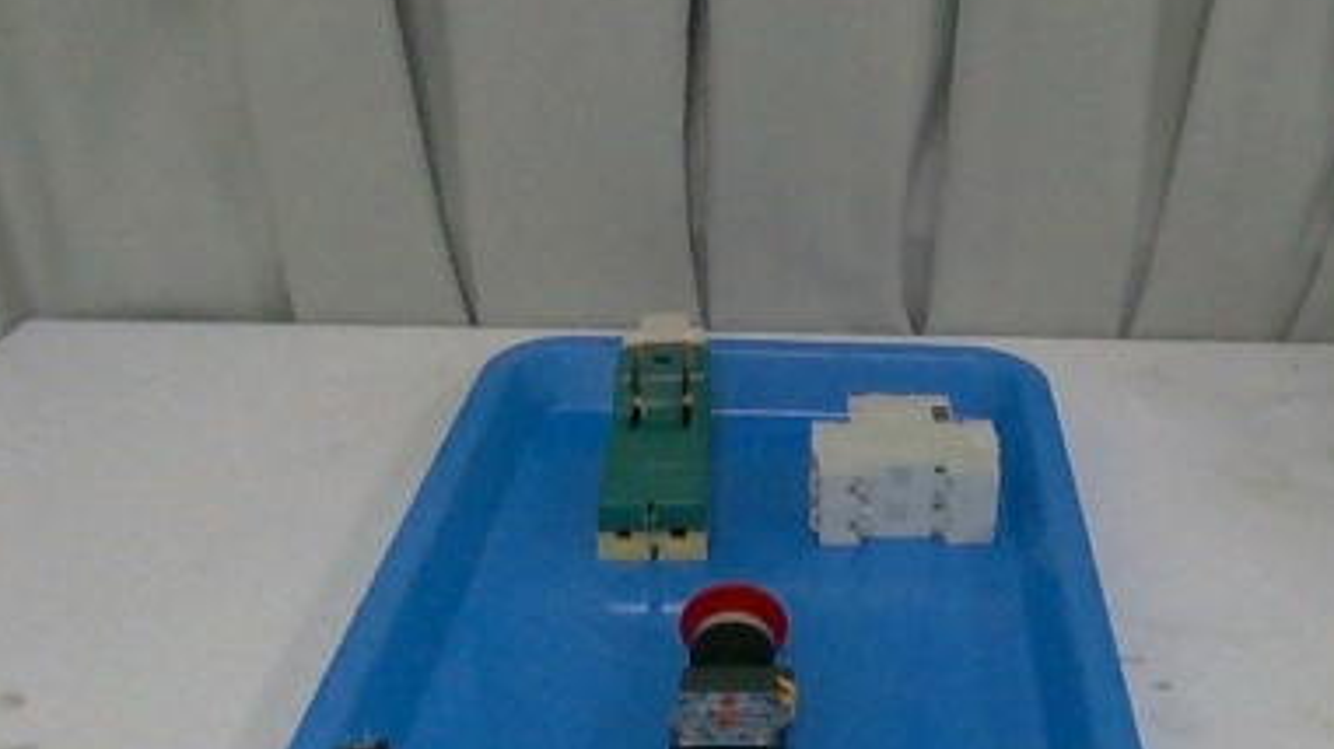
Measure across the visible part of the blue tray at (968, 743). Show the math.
Physical size ≈ 26.1 cm
Edges: (370, 594), (1105, 612)
Apparent size = sqrt((1105 - 370)^2 + (612 - 594)^2) = 735 px
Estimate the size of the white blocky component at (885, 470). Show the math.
Physical size ≈ 7.6 cm
Edges: (814, 470), (999, 470)
Apparent size = 999 - 814 = 185 px
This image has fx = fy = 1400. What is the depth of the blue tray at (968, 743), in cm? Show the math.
Distance = focal length * physical size / apparent size = 1400 * 26.1 / 735 = 49.7 cm
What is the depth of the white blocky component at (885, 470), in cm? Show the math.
Distance = focal length * physical size / apparent size = 1400 * 7.6 / 185 = 57.5 cm
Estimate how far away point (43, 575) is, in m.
0.566
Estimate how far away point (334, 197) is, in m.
0.714
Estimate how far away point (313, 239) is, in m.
0.730
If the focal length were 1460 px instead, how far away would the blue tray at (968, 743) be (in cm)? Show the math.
Distance = focal length * physical size / apparent size = 1460 * 26.1 / 735 = 51.8 cm
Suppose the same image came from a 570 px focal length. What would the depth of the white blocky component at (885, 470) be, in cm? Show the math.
Distance = focal length * physical size / apparent size = 570 * 7.6 / 185 = 23.4 cm
